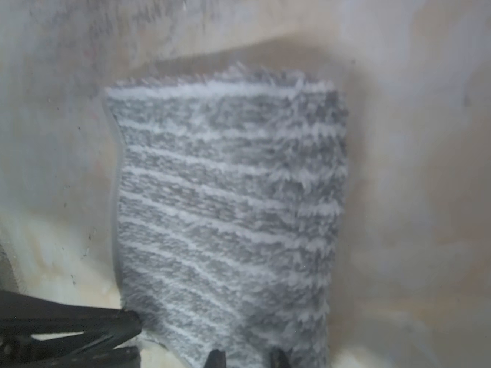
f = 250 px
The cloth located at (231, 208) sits 51 mm from the gripper's fingertips.
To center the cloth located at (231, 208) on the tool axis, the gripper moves 10 mm left and 44 mm up.
